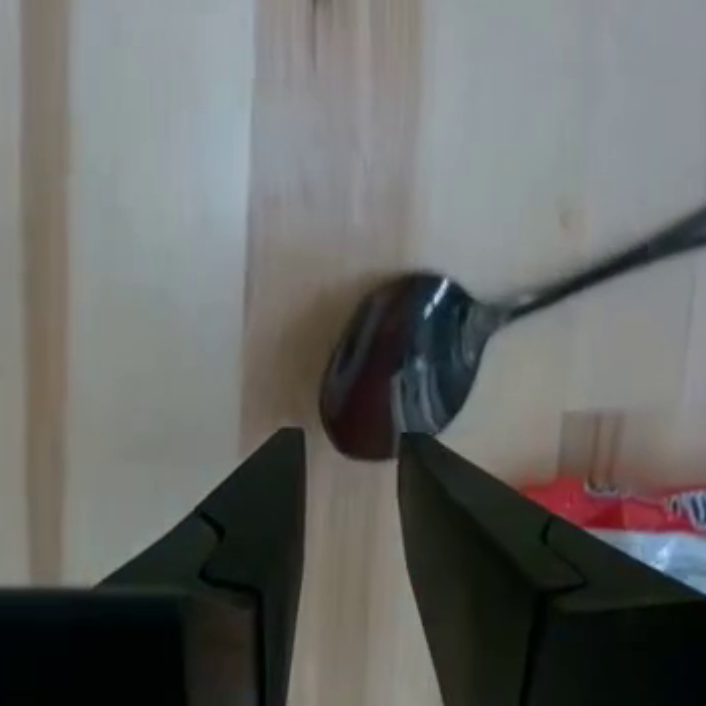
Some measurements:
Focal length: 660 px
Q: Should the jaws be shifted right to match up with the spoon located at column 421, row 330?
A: Yes
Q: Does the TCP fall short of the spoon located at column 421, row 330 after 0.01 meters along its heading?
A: Yes
